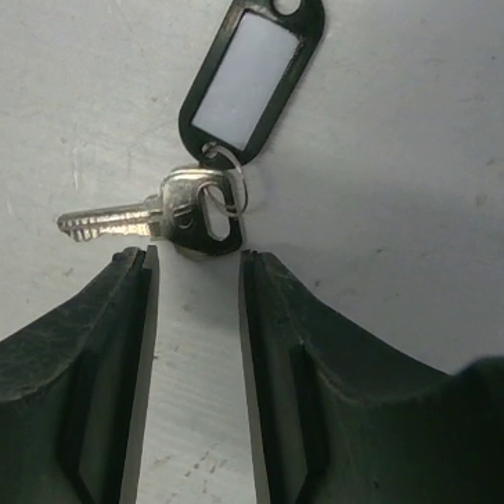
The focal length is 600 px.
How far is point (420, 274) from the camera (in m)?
0.15
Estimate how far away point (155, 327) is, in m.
0.17
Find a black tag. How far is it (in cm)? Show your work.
Pixel: (259, 61)
Opposite edges: (210, 50), (293, 91)
Size in the image = √((293 − 210)² + (91 − 50)²) = 93 px
Real size ≈ 2.2 cm
Depth = focal length × real size ÷ size in the image = 600 × 2.2 ÷ 93 = 14.2 cm
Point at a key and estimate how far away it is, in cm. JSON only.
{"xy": [171, 218], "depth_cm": 15.8}
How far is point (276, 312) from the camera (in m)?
0.10
